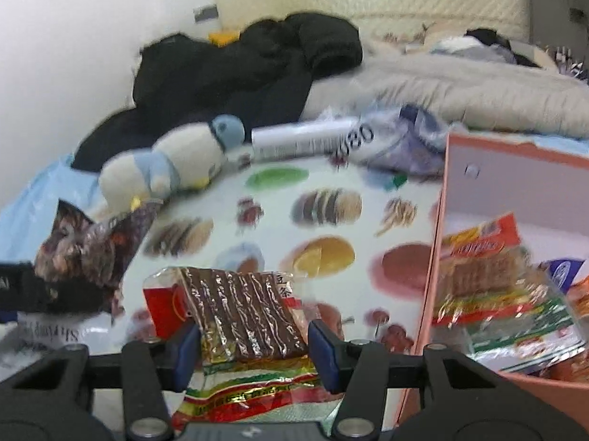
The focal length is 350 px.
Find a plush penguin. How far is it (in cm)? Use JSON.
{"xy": [188, 155], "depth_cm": 54.9}
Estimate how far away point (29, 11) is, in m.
1.032
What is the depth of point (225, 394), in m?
0.124
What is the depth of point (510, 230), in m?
0.282
